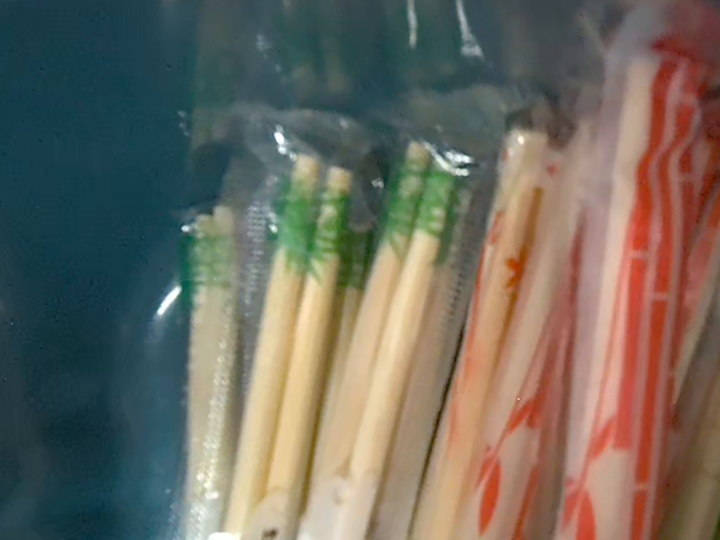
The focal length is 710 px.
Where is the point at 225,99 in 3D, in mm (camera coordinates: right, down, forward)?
(-17, -22, 112)

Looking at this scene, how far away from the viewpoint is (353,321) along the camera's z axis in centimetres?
11.5

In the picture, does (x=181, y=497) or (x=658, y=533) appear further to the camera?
(x=181, y=497)

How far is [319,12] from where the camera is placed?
8.5 cm

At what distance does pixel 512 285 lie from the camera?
9.4 cm

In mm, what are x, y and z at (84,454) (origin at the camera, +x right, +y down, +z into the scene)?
(-49, 33, 155)

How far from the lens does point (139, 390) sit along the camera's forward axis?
15.5cm

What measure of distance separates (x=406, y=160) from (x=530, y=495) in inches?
1.86

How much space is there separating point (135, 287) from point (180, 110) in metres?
0.046

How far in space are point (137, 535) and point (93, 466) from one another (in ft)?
0.049

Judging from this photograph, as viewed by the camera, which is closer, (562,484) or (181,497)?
(562,484)

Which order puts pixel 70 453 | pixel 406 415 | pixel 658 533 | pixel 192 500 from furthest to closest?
1. pixel 70 453
2. pixel 192 500
3. pixel 406 415
4. pixel 658 533

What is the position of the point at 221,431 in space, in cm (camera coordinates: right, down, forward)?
(-2.1, 2.6, 13.1)

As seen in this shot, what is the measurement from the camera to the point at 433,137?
4.05 inches

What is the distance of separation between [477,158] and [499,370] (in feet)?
0.091

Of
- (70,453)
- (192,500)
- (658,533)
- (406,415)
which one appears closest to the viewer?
(658,533)

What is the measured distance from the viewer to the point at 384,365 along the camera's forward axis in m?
0.109

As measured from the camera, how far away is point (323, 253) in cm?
11.4

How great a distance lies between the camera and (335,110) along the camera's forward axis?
108 mm

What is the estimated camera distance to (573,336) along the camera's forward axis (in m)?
0.088

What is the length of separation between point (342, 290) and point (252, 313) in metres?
0.021

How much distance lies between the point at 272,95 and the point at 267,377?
3.9cm
